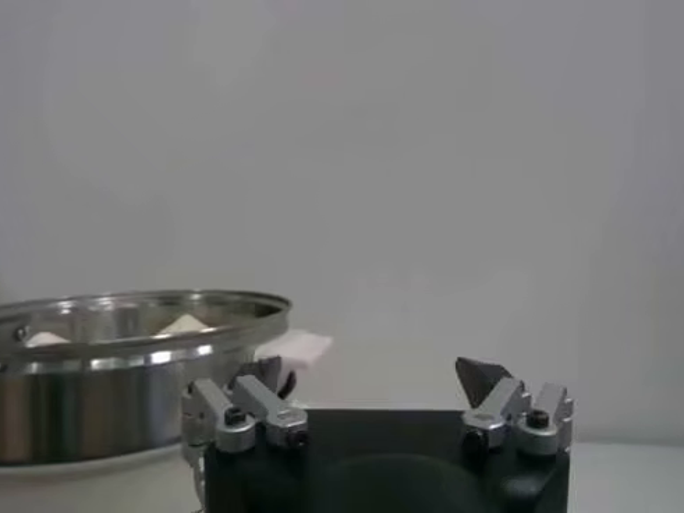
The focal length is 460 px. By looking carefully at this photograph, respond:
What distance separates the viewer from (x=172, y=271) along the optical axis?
762mm

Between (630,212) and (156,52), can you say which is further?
(156,52)

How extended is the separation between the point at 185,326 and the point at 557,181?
1.650 feet

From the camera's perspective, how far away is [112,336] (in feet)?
1.72

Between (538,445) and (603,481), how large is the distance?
0.48 metres

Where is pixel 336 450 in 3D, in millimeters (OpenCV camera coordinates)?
(-2, 62, 144)

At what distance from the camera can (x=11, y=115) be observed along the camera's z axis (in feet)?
2.75

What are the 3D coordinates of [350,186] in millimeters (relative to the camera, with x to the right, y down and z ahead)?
(13, -104, 675)

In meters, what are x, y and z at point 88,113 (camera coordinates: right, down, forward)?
(-0.439, -0.247, 0.793)

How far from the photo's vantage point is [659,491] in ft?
1.59

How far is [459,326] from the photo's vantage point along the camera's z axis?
650 mm

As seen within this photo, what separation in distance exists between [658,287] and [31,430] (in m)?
0.68

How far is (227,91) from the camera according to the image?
2.368ft

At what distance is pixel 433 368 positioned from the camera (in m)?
0.66

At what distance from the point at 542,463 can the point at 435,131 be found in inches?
21.98

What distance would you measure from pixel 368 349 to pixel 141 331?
31.7 centimetres

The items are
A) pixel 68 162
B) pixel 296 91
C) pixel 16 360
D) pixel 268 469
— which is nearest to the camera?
pixel 268 469

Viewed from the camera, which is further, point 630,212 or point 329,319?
point 329,319

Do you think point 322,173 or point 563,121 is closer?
point 563,121

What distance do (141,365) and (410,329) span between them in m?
0.45

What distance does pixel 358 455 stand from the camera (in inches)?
5.60

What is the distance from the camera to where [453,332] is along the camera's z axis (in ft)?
2.14

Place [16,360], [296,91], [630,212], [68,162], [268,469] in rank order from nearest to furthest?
[268,469] → [16,360] → [630,212] → [296,91] → [68,162]
